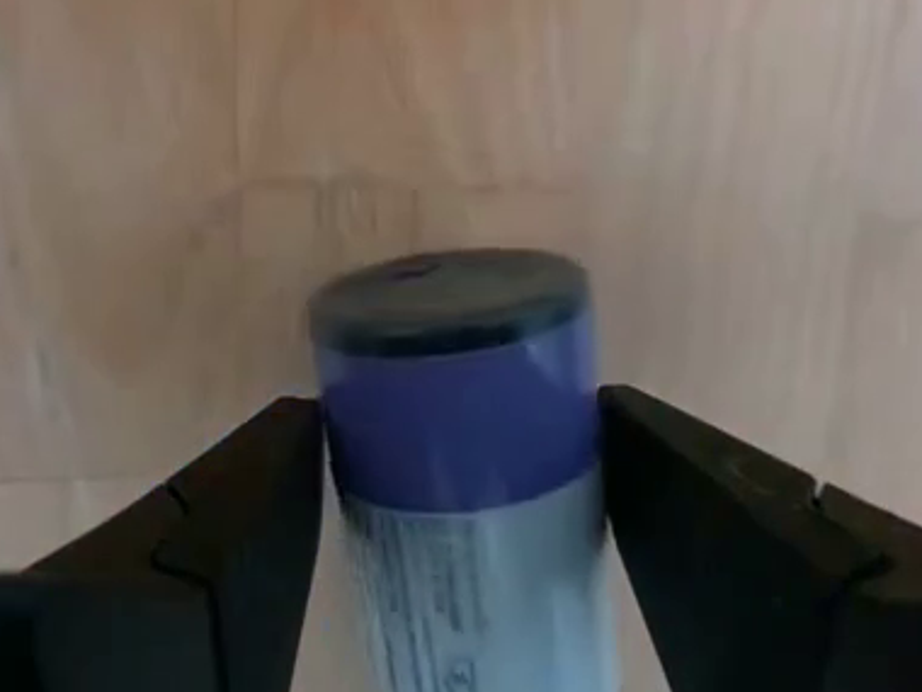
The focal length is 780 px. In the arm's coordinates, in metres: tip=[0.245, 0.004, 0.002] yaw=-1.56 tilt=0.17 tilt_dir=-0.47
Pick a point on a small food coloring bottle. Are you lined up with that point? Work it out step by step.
Small food coloring bottle: at (462, 477)
Where the gripper would land: (463, 410)
Offset right in the image ≈ -0.004 m
Offset up in the image ≈ 0.002 m
Image right, in the arm's axes = (cos(yaw), sin(yaw)) = (cos(-1.56), sin(-1.56)) = (0.011, -1.000)
Image up, in the arm's axes = (-sin(yaw), cos(yaw)) = (1.000, 0.011)
Move = offset right * image right + offset up * image up = -0.004 * (0.011, -1.000) + 0.002 * (1.000, 0.011) = (0.002, 0.004) m
New position = tip + move = (0.245, 0.004) + (0.002, 0.004) = (0.247, 0.008) m
Distance to move = sqrt(0.002^2 + 0.004^2) = 0.004 m
Lined up (within 0.02 m)? 0.004 < 0.02, so yes
